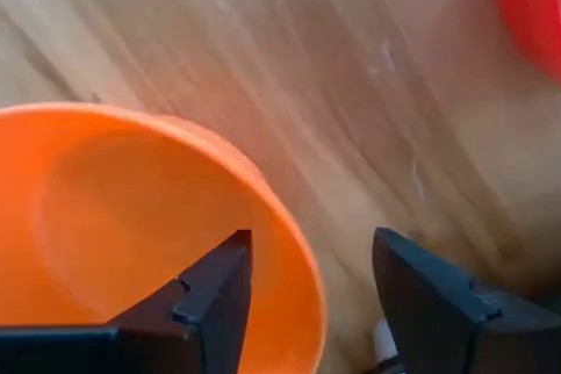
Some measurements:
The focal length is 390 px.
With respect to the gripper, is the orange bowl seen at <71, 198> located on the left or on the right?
Left.
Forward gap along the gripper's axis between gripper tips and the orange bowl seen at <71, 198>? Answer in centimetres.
3.6 cm.
